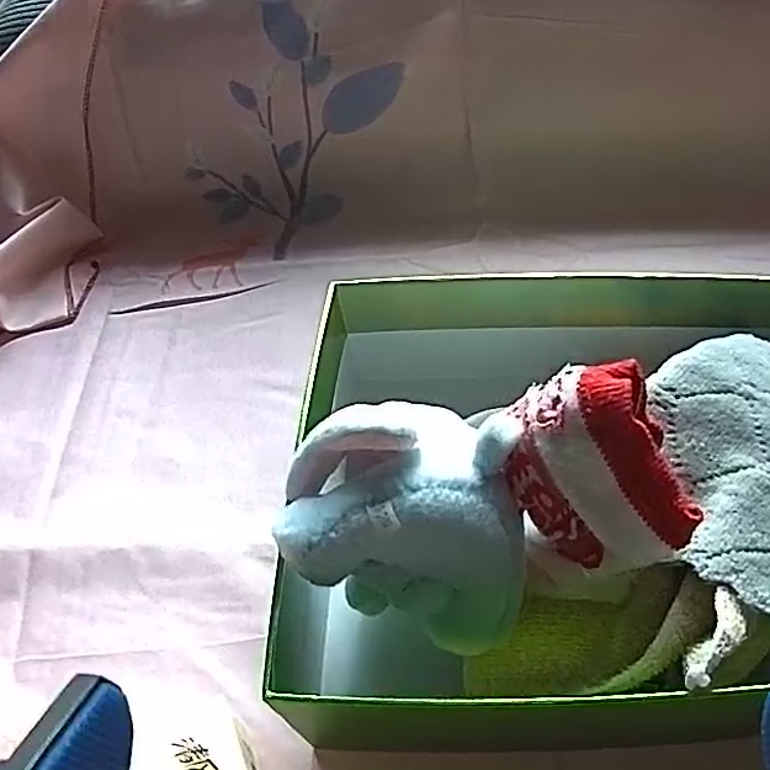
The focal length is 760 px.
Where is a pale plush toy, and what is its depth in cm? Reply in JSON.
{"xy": [415, 524], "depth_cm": 24.3}
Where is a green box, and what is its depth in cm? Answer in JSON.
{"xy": [442, 340], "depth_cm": 37.9}
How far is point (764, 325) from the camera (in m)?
0.362
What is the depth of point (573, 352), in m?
0.380
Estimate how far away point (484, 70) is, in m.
0.456
